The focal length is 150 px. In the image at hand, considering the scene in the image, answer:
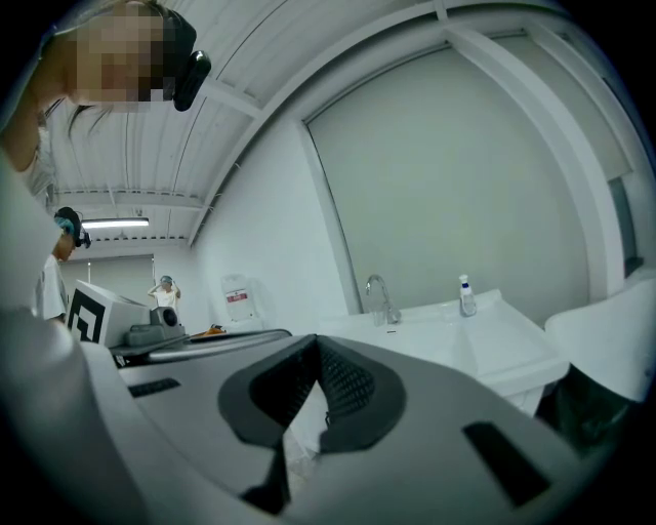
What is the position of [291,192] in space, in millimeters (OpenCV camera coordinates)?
(-236, -511, 1056)

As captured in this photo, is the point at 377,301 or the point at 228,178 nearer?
the point at 377,301

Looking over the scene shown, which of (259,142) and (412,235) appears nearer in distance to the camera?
(412,235)

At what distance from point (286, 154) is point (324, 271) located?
974 millimetres

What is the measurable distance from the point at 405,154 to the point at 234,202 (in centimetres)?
178.1

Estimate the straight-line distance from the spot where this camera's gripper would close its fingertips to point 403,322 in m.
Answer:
0.68

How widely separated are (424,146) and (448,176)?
0.23 metres

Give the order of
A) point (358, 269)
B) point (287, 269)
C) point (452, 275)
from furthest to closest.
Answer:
point (287, 269) > point (358, 269) > point (452, 275)

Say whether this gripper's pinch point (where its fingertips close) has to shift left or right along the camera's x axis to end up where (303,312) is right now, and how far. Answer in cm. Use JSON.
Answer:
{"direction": "left", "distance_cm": 13.6}

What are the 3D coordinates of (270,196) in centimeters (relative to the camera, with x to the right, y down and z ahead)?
(-45.3, -55.5, 120.4)

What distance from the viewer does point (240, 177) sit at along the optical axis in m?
1.52

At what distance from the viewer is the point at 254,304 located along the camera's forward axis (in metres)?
1.44

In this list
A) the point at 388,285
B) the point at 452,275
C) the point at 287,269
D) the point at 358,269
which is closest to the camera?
the point at 452,275

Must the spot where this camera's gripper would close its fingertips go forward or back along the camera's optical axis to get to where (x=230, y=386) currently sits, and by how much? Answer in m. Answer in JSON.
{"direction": "back", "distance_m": 0.059}

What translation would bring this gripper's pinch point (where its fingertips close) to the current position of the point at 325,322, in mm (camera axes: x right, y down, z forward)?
(16, 315, 802)

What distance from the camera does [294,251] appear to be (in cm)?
107.3

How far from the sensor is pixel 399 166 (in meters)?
0.76

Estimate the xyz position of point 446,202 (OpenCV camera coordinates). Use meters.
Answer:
(0.632, -0.309, 0.647)

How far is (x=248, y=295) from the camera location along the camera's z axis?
54.77 inches

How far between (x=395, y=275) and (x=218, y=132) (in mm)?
2077

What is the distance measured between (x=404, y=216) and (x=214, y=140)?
198.1 centimetres

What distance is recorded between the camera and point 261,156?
4.144 ft

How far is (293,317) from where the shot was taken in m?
1.14

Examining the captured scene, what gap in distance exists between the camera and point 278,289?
1.21 metres

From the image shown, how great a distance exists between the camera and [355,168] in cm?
92.4

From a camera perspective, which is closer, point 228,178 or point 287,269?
point 287,269

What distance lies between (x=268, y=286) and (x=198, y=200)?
6.531 ft
